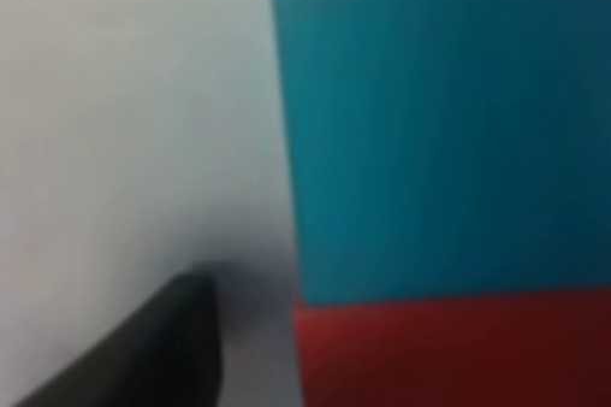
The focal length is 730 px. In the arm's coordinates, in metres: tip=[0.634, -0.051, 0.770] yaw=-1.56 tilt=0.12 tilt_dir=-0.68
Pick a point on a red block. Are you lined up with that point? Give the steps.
Red block: pixel (565, 347)
Going straight down, the gripper lands at: (402, 301)
Offset right in the picture ≈ 0.017 m
Offset up in the picture ≈ 0.010 m (measured parallel to the ground, though from here the point appears below the landing spot)
Picture right, in the arm's axes = (cos(yaw), sin(yaw)) = (cos(-1.56), sin(-1.56)) = (0.011, -1.000)
Picture up, in the arm's axes = (-sin(yaw), cos(yaw)) = (1.000, 0.011)
Move = offset right × picture right + offset up × picture up = 0.017 × (0.011, -1.000) + 0.010 × (1.000, 0.011) = (0.010, -0.017) m
Target = tip + move = (0.634, -0.051) + (0.010, -0.017) = (0.644, -0.068) m
Length of the move = √(0.010² + (-0.017)²) = 0.01972 m
Lined up (within 0.02 m)? 0.01972 < 0.02, so yes
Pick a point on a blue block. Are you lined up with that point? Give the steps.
Blue block: pixel (479, 51)
Going straight down, the gripper lands at: (402, 301)
Offset right in the picture ≈ 0.004 m
Offset up in the picture ≈ 0.048 m
Picture right, in the arm's axes = (cos(yaw), sin(yaw)) = (cos(-1.56), sin(-1.56)) = (0.011, -1.000)
Picture up, in the arm's axes = (-sin(yaw), cos(yaw)) = (1.000, 0.011)
Move = offset right × picture right + offset up × picture up = 0.004 × (0.011, -1.000) + 0.048 × (1.000, 0.011) = (0.048, -0.003) m
Target = tip + move = (0.634, -0.051) + (0.048, -0.003) = (0.682, -0.054) m
Length of the move = √(0.048² + (-0.003)²) = 0.048 m
Lined up (within 0.02 m)? 0.048 ≥ 0.02, so no
